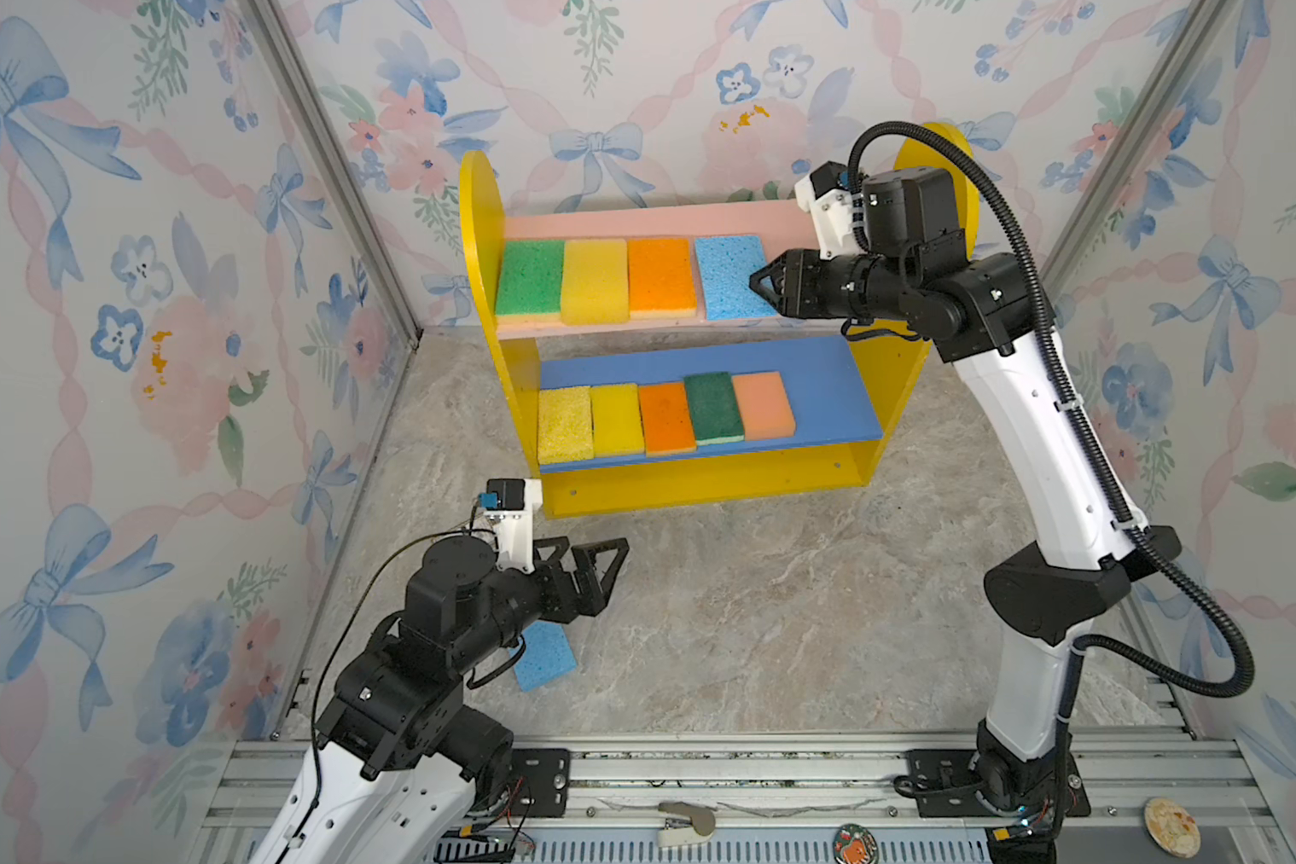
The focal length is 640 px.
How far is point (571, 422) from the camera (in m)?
0.901
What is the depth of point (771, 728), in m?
0.799
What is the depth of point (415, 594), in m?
0.496
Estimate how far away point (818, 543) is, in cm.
95.8
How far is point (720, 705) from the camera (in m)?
0.815
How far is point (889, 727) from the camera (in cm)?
80.2
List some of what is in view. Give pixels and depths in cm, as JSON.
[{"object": "orange scrub sponge", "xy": [665, 413], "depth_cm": 91.0}, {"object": "porous yellow sponge", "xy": [565, 413], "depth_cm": 91.1}, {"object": "dark green scrub sponge", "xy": [711, 397], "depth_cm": 92.4}, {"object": "bright green scrub sponge", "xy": [529, 276], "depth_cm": 68.7}, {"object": "yellow scrub sponge", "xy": [618, 408], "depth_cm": 91.7}, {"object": "pink orange sponge", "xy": [765, 410], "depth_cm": 91.1}]
